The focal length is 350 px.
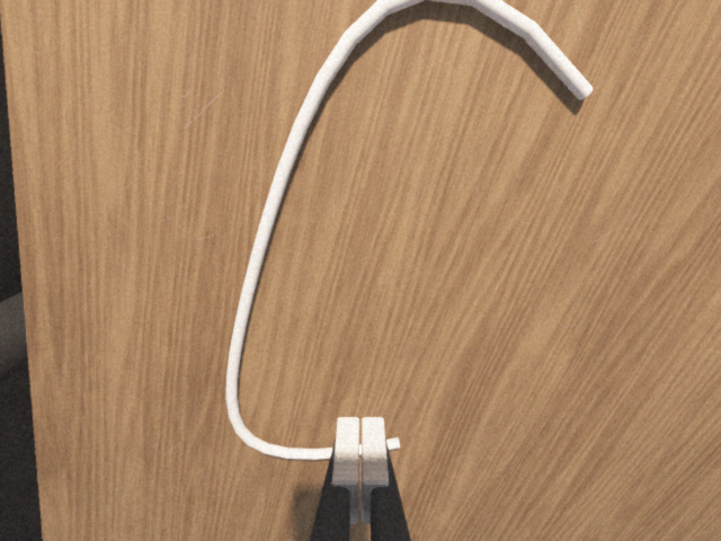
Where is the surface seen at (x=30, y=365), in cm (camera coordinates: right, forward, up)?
(-17.3, 18.4, -5.0)

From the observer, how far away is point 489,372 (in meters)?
0.199

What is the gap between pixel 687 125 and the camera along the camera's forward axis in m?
0.153

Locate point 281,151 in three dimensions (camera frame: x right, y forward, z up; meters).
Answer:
(-0.034, 0.150, 0.051)

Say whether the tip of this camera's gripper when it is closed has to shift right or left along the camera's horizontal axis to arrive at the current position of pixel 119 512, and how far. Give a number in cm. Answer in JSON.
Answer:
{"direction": "left", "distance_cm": 15.6}

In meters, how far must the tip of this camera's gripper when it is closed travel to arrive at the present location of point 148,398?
0.151

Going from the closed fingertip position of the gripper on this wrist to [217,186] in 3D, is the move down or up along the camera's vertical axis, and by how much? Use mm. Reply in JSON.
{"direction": "up", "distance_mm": 85}

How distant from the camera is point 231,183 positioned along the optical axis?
0.504 ft

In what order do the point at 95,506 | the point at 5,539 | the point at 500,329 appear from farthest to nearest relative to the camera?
the point at 5,539 > the point at 95,506 > the point at 500,329

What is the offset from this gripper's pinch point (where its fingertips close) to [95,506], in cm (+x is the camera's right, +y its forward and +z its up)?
(-17.0, 12.2, -10.3)

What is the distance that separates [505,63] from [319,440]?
21.6 cm

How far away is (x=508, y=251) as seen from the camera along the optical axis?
172 mm

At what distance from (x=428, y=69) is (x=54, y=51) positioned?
14.3cm

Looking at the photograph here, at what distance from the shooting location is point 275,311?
0.585 feet

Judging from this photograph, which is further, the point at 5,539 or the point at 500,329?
the point at 5,539

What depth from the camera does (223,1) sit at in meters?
0.129

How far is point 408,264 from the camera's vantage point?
0.172 meters

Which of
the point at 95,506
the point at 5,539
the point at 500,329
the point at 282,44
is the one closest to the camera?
the point at 282,44

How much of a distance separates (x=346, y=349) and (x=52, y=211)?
0.491ft

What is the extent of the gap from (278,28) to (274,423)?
7.73 inches

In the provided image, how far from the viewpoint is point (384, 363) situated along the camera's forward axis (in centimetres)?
19.3

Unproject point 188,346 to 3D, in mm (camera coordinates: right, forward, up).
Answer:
(-90, 184, -40)

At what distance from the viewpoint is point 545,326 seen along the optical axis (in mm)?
189

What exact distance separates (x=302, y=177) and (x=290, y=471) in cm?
18.2

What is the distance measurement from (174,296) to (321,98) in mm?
116

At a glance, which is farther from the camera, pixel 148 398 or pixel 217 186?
pixel 148 398

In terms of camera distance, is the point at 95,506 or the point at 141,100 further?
the point at 95,506
